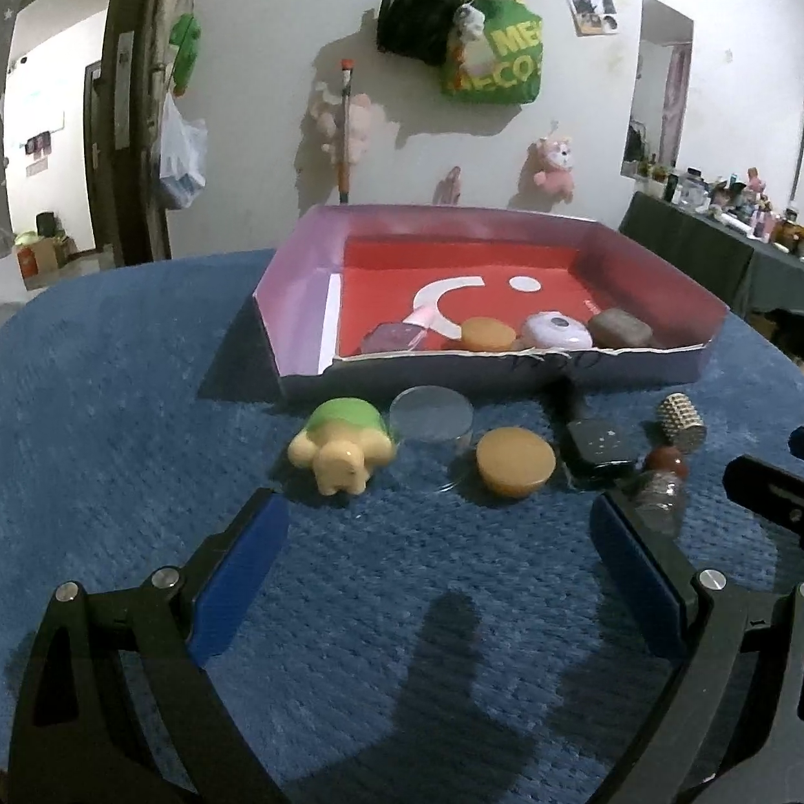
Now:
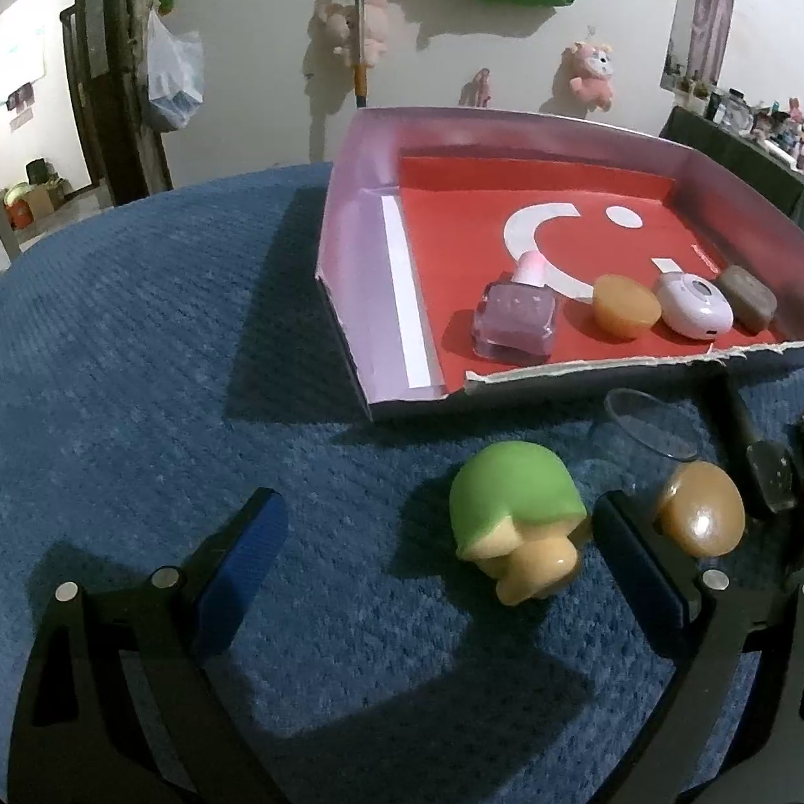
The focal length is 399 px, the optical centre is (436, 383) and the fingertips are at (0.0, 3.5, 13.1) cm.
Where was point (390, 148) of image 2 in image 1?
[341, 237]
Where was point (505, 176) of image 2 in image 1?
[430, 257]
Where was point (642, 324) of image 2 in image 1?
[493, 346]
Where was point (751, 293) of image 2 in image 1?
[620, 325]
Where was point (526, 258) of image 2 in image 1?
[419, 309]
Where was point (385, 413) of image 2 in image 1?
[290, 388]
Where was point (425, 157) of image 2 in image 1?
[367, 243]
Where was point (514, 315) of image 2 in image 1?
[388, 337]
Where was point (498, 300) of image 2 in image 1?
[381, 331]
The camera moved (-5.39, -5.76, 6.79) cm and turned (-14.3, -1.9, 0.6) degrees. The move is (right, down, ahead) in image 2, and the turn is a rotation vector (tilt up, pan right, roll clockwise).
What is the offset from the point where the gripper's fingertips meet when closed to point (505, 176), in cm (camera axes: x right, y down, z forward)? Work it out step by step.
Match in image 1: (430, 257)
Lens distortion: too large to triangulate
Depth by eye ≈ 27.8 cm
Right of the camera ≈ 5.4 cm
Down from the camera ≈ -16.1 cm
From the fingertips = (right, down, depth) - fingertips = (5.4, -16.1, 27.8) - (0.0, 3.5, 13.1) = (5.4, -19.6, 14.7) cm
Would closing now pinch that exact spot? no
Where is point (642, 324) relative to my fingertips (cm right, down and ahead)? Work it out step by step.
Match in image 1: (493, 346)
Lens distortion: too large to triangulate
Depth by eye ≈ 17.2 cm
Right of the camera ≈ 9.9 cm
Down from the camera ≈ -2.8 cm
From the fingertips = (right, down, depth) - fingertips = (9.9, -2.8, 17.2) - (0.0, 3.5, 13.1) = (9.9, -6.3, 4.1) cm
Would closing now pinch that exact spot? no
